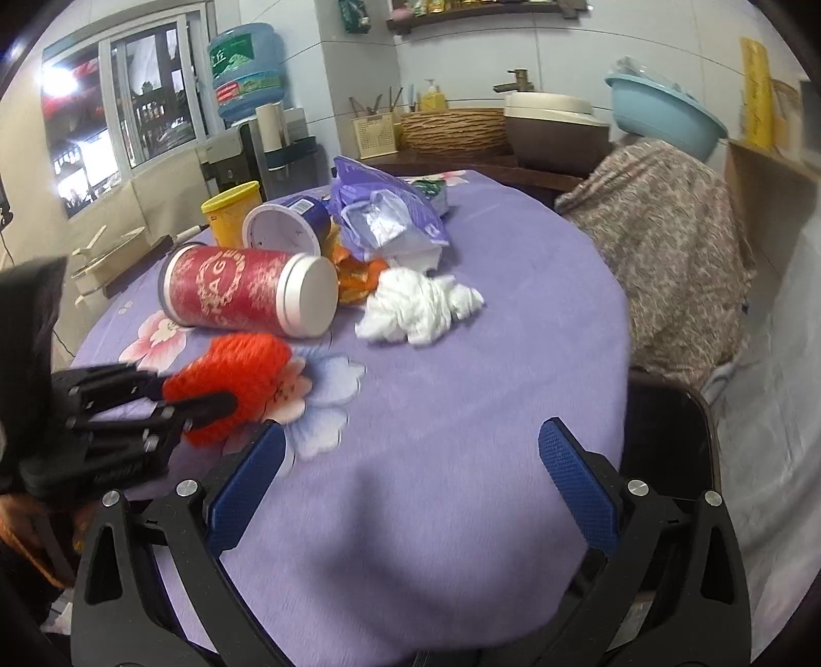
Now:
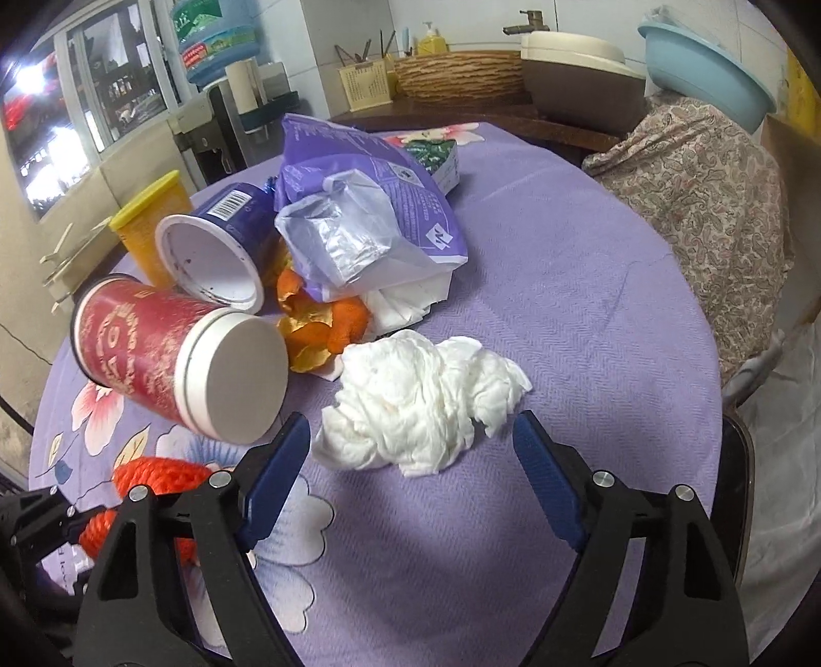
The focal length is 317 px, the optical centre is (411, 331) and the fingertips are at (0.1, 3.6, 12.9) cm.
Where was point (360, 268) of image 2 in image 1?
[389, 239]
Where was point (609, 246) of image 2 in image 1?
[544, 239]
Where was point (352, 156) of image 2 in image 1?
[382, 184]
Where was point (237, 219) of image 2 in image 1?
[306, 215]
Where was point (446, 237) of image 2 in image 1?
[436, 231]
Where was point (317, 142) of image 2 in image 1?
[359, 174]
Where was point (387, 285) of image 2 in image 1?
[403, 252]
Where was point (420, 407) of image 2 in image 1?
[421, 296]
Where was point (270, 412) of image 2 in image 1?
[327, 320]
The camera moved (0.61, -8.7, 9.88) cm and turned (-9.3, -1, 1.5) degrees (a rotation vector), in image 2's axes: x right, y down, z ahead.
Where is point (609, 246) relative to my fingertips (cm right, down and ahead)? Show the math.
Match in image 1: (544, 239)
Lens distortion: large, but it mostly cancels out here
Without the rotation = (544, 239) rotated by (9.3, 1, -1.5) degrees = (556, 175)
Disparity in y = 175 - 246 = -71 px
Pixels from centre = 175 - 331 = -156 px
Depth = (focal length × move down - pixels from centre × move ahead) / disparity = (317 × (-8.7) - (-156) × 9.88) / (-71) = (-2757.9 - (-1541.28)) / (-71) = -1216.62 / (-71) = 17.1 cm
Right of the camera ≈ 12.9 cm
Down from the camera ≈ -5.6 cm
Offset = (right, down, depth) - fingertips = (12.9, -5.6, 17.1) - (0.1, 3.6, 12.9) = (12.8, -9.2, 4.2) cm
Between the fingers? no
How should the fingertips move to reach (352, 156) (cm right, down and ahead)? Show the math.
Match in image 1: (382, 184)
Lens distortion: large, but it mostly cancels out here
Without the rotation = (382, 184) rotated by (9.3, 1, -1.5) degrees = (380, 117)
Disparity in y = 117 - 156 = -39 px
Pixels from centre = 117 - 331 = -214 px
Depth = (focal length × move down - pixels from centre × move ahead) / disparity = (317 × (-8.7) - (-214) × 9.88) / (-39) = (-2757.9 - (-2114.32)) / (-39) = -643.58 / (-39) = 16.5 cm
Right of the camera ≈ -3.5 cm
Down from the camera ≈ -10.4 cm
Offset = (right, down, depth) - fingertips = (-3.5, -10.4, 16.5) - (0.1, 3.6, 12.9) = (-3.6, -14.0, 3.6) cm
Between the fingers? no
